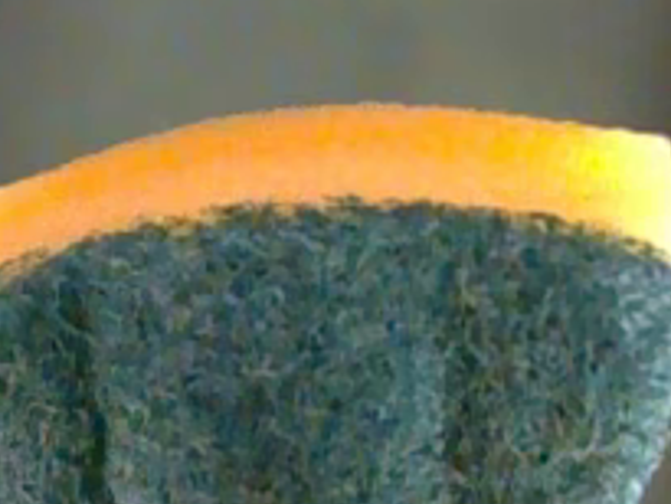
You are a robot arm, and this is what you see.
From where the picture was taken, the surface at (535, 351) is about 7.2cm away.
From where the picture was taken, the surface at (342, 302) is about 7.1cm away.
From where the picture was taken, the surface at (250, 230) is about 7.0cm away.
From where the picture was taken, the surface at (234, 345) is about 7.2cm away.
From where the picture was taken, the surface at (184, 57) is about 20.1cm away.
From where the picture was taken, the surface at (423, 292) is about 7.1cm away.
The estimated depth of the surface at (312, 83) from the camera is 20.1cm.
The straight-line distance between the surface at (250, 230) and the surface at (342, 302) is 0.8cm.
